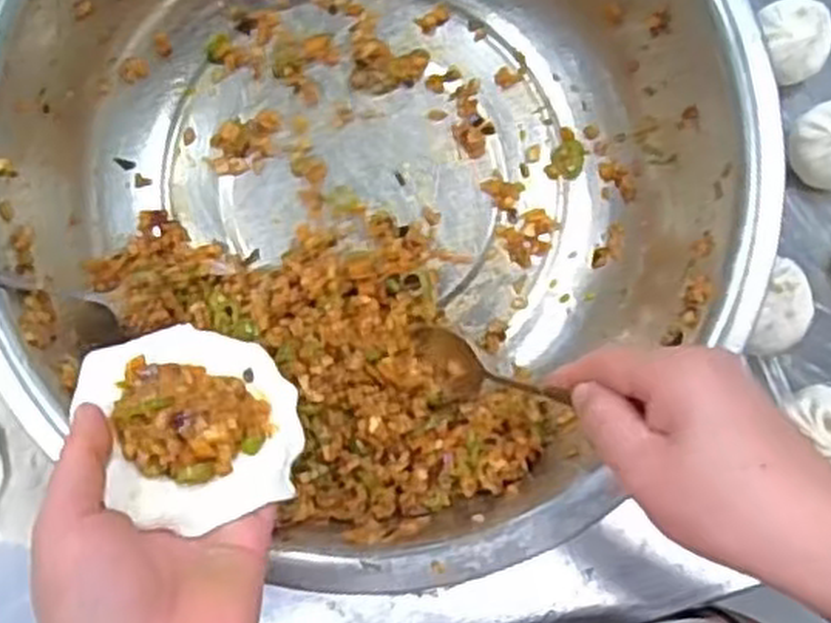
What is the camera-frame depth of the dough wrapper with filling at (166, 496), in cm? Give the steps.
Edge pixels: (71, 408), (297, 408)
Actual span across the view ~ 9.1 cm
Span in the image = 297 - 71 = 226 px
Focal length ~ 880 px
Depth = focal length * actual span / span in the image = 880 * 9.1 / 226 = 35.4 cm
